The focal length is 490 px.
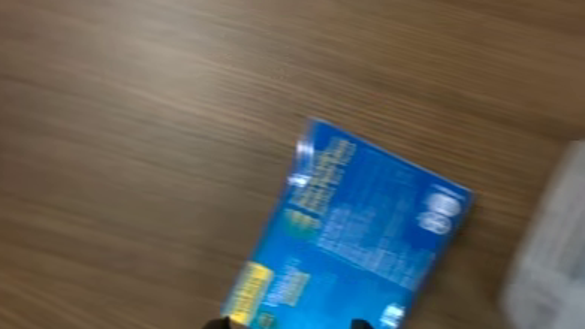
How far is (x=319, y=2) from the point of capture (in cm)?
26.0

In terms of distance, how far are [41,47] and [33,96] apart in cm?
2.9

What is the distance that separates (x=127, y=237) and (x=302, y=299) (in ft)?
0.371

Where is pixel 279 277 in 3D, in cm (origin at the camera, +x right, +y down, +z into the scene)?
(-0.7, 5.5, 23.6)

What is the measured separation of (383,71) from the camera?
25.7cm

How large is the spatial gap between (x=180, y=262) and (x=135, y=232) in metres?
0.032

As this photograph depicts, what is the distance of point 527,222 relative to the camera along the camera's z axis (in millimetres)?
252

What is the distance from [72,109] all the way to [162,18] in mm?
75

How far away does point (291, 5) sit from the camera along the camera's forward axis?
26.2 centimetres

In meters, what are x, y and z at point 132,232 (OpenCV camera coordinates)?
(-0.093, 0.039, 0.281)

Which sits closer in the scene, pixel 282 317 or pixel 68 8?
pixel 282 317

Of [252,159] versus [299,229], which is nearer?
[299,229]

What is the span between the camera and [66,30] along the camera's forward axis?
0.280 m

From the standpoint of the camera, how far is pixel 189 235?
0.277 meters

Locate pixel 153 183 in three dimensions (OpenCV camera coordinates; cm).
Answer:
(-8.0, 1.1, 27.8)

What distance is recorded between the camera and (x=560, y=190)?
0.248m

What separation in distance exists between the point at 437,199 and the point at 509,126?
0.203 ft

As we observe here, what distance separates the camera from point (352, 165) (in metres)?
0.230

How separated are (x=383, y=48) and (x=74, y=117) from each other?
0.180 metres

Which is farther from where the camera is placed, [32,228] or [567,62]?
[32,228]

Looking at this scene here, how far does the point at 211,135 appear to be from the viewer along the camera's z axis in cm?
27.2
